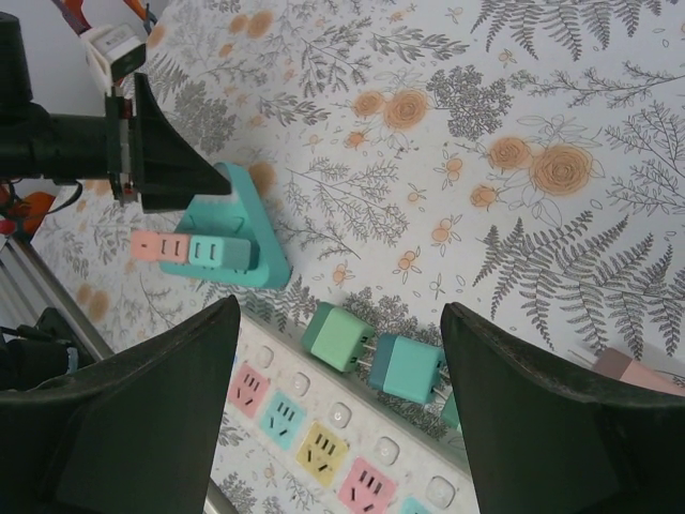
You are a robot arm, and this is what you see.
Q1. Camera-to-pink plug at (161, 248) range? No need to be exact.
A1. 377 mm

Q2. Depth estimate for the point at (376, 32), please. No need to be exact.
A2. 428 mm

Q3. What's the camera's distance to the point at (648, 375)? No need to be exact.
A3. 234 mm

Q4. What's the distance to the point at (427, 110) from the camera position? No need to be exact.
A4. 375 mm

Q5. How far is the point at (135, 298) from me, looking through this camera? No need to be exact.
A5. 495 mm

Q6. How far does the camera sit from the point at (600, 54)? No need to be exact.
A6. 316 mm

